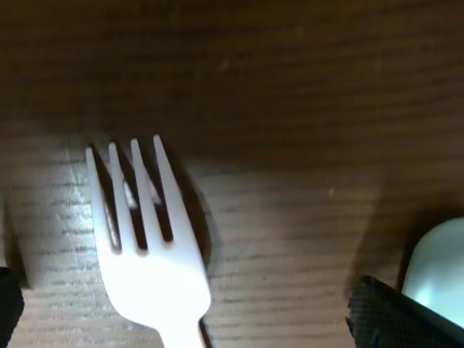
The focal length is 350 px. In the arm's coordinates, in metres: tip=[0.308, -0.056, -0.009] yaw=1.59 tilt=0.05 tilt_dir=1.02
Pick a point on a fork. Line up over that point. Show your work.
Fork: at (155, 277)
Going straight down, the gripper lands at: (181, 300)
Gap right in the image ≈ -0.006 m
Gap up in the image ≈ 0.008 m
Image right, in the arm's axes = (cos(yaw), sin(yaw)) = (cos(1.59), sin(1.59)) = (-0.019, 1.000)
Image up, in the arm's axes = (-sin(yaw), cos(yaw)) = (-1.000, -0.019)
Move = gap right * image right + gap up * image up = -0.006 * (-0.019, 1.000) + 0.008 * (-1.000, -0.019) = (-0.008, -0.006) m
Goal = tip + move = (0.308, -0.056) + (-0.008, -0.006) = (0.300, -0.062) m
Distance to move = sqrt((-0.008)^2 + (-0.006)^2) = 0.010 m
Already lined up (within 0.02 m)? 0.010 < 0.02, so yes
